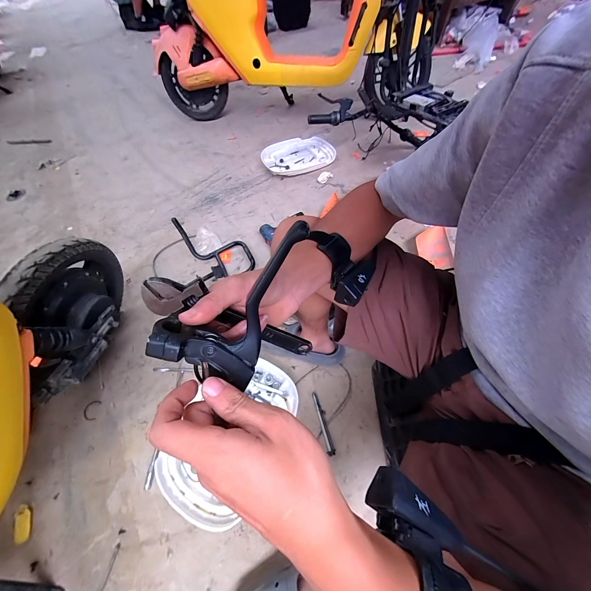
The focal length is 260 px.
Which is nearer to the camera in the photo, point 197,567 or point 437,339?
point 437,339

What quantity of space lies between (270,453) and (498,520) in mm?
263

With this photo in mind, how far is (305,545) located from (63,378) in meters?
0.651

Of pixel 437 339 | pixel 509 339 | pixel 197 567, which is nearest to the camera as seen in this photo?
pixel 509 339

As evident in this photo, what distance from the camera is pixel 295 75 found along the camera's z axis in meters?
1.356

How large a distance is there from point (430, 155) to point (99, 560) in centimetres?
93.4

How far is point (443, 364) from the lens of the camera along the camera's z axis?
0.375m

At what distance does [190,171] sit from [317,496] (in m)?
1.444

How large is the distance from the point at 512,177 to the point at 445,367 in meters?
0.257

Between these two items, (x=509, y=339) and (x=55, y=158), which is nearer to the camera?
(x=509, y=339)

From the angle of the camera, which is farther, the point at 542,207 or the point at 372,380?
the point at 372,380

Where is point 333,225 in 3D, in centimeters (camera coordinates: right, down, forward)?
(4.9, -9.2, 33.9)

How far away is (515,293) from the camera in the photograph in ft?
0.799

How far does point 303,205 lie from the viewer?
44.19 inches

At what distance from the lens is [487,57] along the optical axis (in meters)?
1.819

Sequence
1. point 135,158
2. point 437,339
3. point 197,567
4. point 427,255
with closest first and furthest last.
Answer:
1. point 437,339
2. point 197,567
3. point 427,255
4. point 135,158

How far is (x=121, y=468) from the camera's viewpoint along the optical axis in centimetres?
62.7

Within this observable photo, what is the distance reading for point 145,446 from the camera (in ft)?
2.116

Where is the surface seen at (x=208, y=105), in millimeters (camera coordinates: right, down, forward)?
(-518, -1134, 1544)

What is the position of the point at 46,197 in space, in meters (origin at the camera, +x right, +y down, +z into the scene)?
(-1.188, -0.469, 1.236)

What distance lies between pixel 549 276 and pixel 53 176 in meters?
1.950

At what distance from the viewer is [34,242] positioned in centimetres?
106.2

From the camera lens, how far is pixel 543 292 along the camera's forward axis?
0.230m
